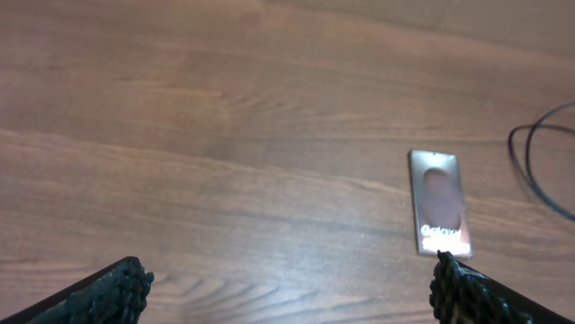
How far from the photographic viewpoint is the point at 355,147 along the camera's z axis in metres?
0.48

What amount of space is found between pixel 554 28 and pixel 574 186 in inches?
13.27

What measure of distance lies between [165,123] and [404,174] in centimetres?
37.6

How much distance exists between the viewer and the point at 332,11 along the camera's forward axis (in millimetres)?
627

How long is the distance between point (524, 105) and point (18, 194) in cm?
83.6

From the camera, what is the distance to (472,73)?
0.59 metres

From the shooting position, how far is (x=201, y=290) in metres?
0.37

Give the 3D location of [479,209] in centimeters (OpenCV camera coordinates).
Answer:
(29.6, 7.4, 46.1)

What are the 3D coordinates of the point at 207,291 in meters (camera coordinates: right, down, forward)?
(-0.097, 0.157, 0.368)

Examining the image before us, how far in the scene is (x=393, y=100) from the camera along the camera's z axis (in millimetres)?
538

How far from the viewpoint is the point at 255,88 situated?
20.28 inches

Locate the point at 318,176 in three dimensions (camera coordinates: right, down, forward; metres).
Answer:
(0.046, 0.021, 0.454)

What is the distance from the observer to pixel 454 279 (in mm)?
84

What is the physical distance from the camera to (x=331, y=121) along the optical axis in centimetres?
50.2

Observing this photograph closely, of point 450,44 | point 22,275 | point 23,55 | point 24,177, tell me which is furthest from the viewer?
point 450,44

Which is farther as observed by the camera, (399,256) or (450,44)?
(450,44)

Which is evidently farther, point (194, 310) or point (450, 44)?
point (450, 44)

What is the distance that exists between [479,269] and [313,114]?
1.095 ft

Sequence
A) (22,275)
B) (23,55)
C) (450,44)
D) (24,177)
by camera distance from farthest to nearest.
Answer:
(450,44)
(23,55)
(24,177)
(22,275)

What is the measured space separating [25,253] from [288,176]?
33.7cm

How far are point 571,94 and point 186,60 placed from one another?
2.472 ft

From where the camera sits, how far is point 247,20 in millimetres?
586

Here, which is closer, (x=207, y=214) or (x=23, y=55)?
(x=207, y=214)
